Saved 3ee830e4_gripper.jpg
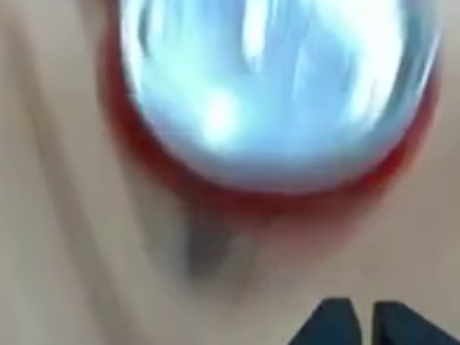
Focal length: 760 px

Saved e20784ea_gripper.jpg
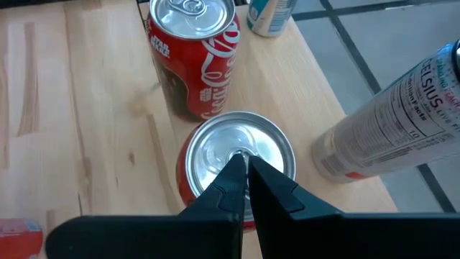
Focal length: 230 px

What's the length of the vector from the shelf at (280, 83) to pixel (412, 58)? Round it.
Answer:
Approximately 196cm.
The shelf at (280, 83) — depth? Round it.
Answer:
That's 28cm.
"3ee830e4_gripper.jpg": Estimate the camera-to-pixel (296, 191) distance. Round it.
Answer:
Maybe 13cm.
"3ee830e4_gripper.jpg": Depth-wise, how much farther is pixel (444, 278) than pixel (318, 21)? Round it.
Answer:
by 11cm
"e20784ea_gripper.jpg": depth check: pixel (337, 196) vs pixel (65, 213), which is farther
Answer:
It's pixel (65, 213).
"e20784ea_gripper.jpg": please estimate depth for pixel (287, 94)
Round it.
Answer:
I'd say 28cm.
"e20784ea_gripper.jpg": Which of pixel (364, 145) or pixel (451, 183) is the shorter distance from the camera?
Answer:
Pixel (364, 145) is nearer the lens.
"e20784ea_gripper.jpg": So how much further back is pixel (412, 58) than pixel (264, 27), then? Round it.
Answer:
Looks like 140cm.
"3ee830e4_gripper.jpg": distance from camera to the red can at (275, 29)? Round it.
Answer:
I'd estimate 13cm.
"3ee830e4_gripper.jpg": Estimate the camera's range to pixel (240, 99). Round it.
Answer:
I'd say 13cm.
